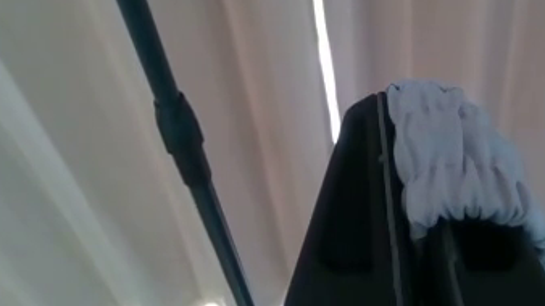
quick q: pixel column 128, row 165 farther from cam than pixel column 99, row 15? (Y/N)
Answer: Y
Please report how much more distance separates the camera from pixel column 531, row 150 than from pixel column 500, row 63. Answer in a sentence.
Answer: Pixel column 531, row 150 sits deeper in the scene than pixel column 500, row 63, by 4.6 inches.
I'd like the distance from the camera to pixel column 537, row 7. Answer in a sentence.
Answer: The range from the camera to pixel column 537, row 7 is 22.2 inches.
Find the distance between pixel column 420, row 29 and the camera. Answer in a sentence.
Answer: The range from the camera to pixel column 420, row 29 is 23.2 inches.
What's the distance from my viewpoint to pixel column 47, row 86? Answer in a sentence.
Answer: The depth of pixel column 47, row 86 is 27.6 inches.
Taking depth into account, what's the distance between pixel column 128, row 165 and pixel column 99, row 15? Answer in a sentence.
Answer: Pixel column 128, row 165 and pixel column 99, row 15 sit about 10.0 inches from each other.
